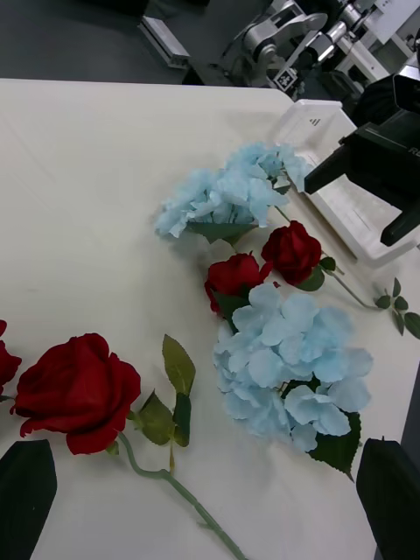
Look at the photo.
Let me know the depth of the surface at [198, 159]. (Unit: cm) Just the number.

58.2

Q: distance between the surface at [27, 310] and the surface at [266, 285]? (Unit: cm) Just the number.

22.5

Next: depth of the surface at [68, 197] minus depth of the surface at [27, 310]. (Unit: cm) Just the number.

8.7

Range to the surface at [365, 347]? (Unit: cm) Just the number.

57.1

Where along the depth axis is the surface at [60, 169], counting from the camera? (Unit: cm) Just the number.

40.8

Depth check: which is nearer the camera, the surface at [24, 365] or the surface at [266, 285]?

surface at [24, 365]

Could you tell me how far apart the surface at [60, 169] and the surface at [198, 159] really are? (Unit: cm) Just the number.

24.6

